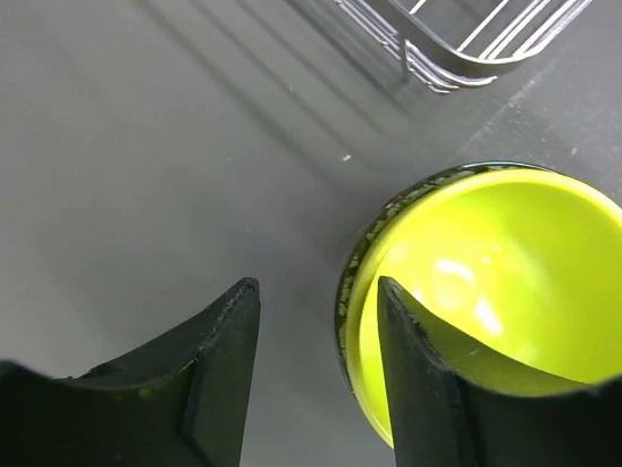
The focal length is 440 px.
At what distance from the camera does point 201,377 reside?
0.264 feet

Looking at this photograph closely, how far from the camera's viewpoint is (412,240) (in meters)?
0.182

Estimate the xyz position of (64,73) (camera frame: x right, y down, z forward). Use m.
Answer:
(-0.145, -0.094, 0.258)

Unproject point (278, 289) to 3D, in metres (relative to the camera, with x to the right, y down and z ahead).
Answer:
(-0.018, 0.031, 0.248)

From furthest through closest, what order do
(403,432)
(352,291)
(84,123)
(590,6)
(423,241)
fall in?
1. (84,123)
2. (590,6)
3. (423,241)
4. (352,291)
5. (403,432)

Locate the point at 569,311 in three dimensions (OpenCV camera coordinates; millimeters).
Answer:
(103, 31, 175)

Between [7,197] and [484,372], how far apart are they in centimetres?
28.8

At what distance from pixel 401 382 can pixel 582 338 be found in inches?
4.26

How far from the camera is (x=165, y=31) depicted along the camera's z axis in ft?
0.823

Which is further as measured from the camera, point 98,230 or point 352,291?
point 98,230

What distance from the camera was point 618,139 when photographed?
22.7 cm

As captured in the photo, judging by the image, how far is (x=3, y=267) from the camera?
26.5 centimetres

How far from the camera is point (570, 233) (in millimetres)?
160

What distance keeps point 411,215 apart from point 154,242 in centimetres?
16.7

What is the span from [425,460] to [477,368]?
2.2cm

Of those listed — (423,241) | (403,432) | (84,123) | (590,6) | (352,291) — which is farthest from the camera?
(84,123)

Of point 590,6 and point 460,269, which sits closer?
point 460,269

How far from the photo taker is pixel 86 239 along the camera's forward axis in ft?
0.850

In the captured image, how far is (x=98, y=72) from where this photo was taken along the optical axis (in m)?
0.256

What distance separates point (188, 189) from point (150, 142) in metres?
0.035

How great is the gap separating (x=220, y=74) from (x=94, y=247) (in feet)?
0.406

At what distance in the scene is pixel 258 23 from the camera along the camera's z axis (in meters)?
0.245

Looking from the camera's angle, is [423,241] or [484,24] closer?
[423,241]
